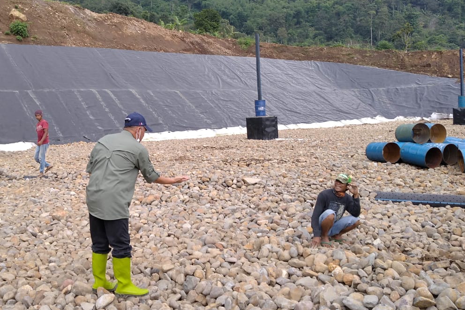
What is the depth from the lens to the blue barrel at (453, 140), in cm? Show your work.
Opposite edges: (445, 139), (461, 141)
True span across the line of sight ≈ 33.7 cm
Apparent span = √((461 - 445)² + (141 - 139)²) = 16 px
Focal length ≈ 450 px
Distance = focal length · true span / apparent span = 450 · 33.7 / 16 = 947.8 cm
